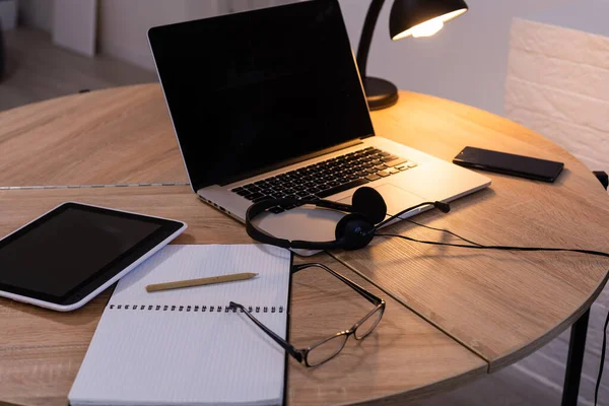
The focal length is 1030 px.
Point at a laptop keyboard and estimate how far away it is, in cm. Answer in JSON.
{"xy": [325, 178], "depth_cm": 130.3}
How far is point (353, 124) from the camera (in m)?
1.427
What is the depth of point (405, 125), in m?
1.521
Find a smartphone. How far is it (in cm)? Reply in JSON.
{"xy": [509, 163], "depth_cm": 135.3}
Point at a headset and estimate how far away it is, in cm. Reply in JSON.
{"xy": [345, 227], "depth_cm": 113.8}
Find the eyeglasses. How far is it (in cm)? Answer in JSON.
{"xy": [334, 340], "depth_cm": 101.1}
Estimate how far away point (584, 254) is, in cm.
114.3
